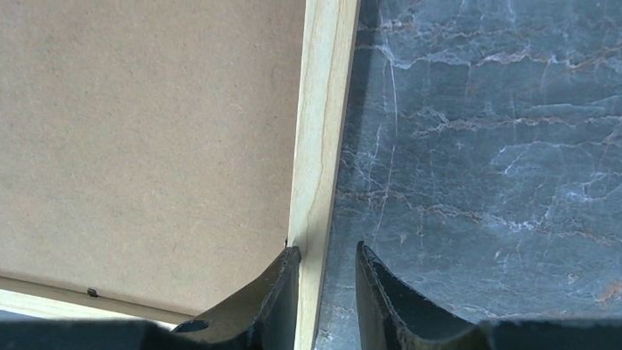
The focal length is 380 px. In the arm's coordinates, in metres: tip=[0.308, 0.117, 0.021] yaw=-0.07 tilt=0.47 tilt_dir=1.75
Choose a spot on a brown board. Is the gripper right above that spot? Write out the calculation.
Brown board: at (130, 95)
Where the gripper would land: (328, 248)
Gap right in the image ≈ -0.076 m
Gap up in the image ≈ 0.058 m
Image right, in the arm's axes = (cos(yaw), sin(yaw)) = (cos(-0.07), sin(-0.07)) = (0.998, -0.070)
Image up, in the arm's axes = (-sin(yaw), cos(yaw)) = (0.070, 0.998)
Move = gap right * image right + gap up * image up = -0.076 * (0.998, -0.070) + 0.058 * (0.070, 0.998) = (-0.072, 0.063) m
Goal = tip + move = (0.308, 0.117) + (-0.072, 0.063) = (0.236, 0.180) m
Length of the move = sqrt((-0.072)^2 + 0.063^2) = 0.096 m
Lined up (within 0.02 m)? 0.096 >= 0.02, so no
